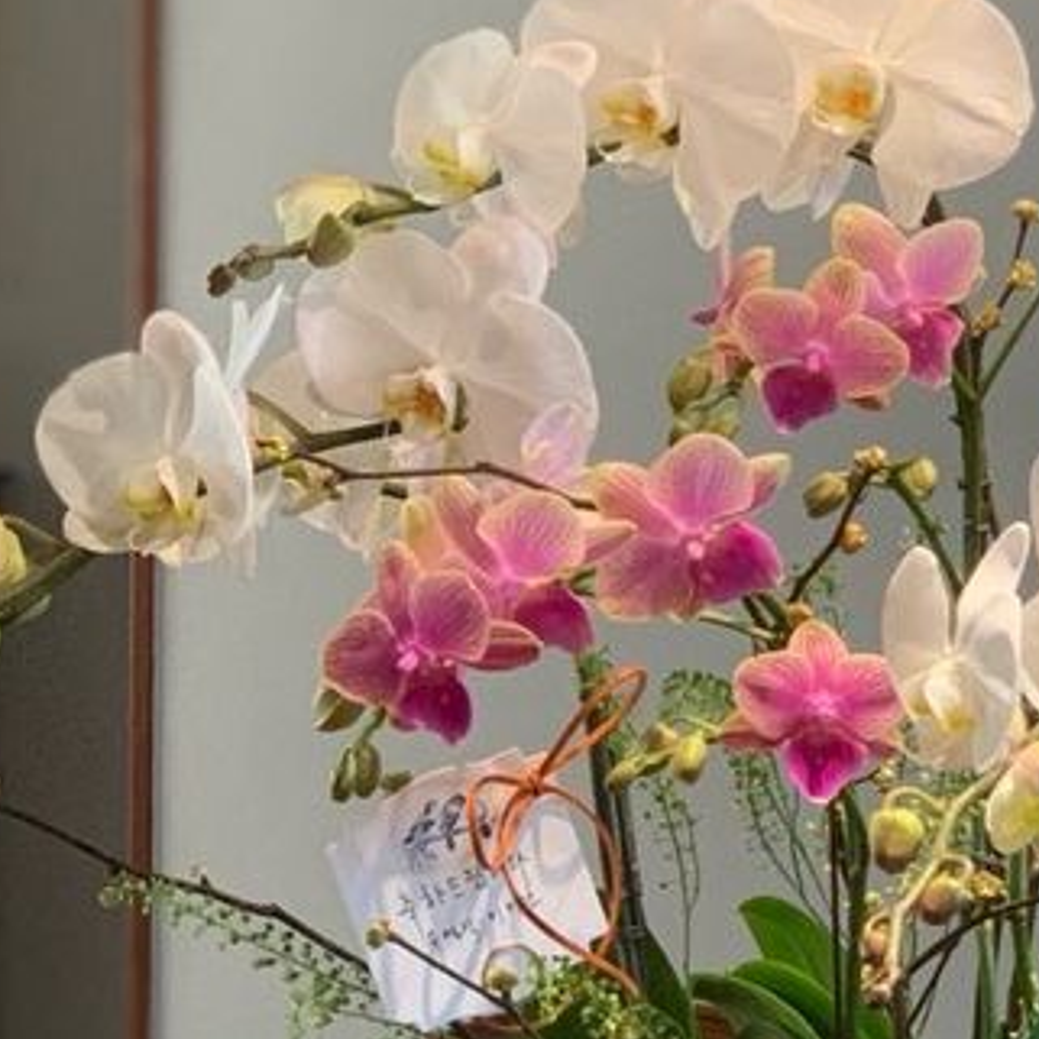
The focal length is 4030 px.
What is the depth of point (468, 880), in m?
1.278
